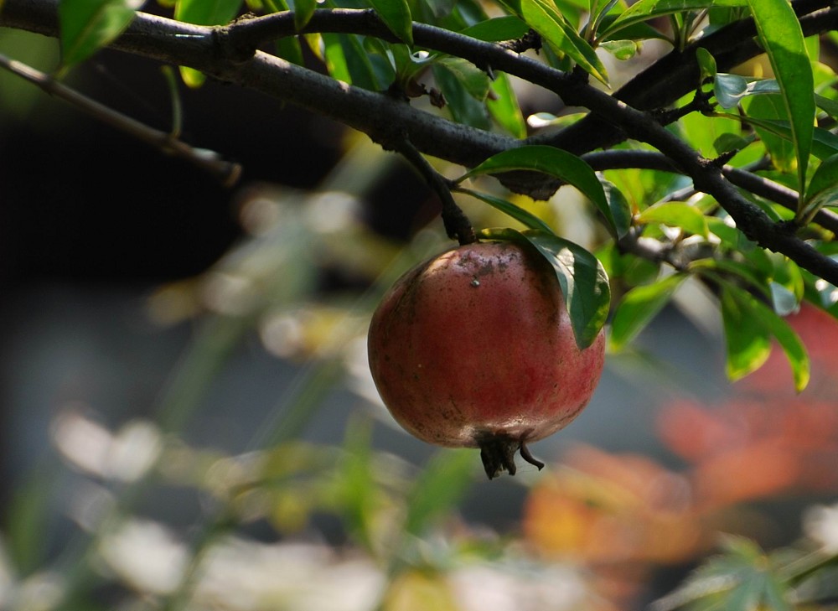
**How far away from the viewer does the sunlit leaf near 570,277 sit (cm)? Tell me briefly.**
About 44.7 cm.

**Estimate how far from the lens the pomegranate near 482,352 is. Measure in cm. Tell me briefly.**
45.9 cm from the camera.

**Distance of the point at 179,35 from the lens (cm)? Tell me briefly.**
About 45.0 cm.

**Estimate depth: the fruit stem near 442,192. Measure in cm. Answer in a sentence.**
The depth is 46.9 cm.

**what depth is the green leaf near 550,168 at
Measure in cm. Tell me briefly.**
Depth: 45.5 cm.

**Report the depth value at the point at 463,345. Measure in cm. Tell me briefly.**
Maybe 46.0 cm.

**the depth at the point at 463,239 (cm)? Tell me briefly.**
Roughly 49.3 cm from the viewpoint.

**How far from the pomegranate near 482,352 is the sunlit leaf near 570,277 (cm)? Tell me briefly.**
Straight line: 3.7 cm.

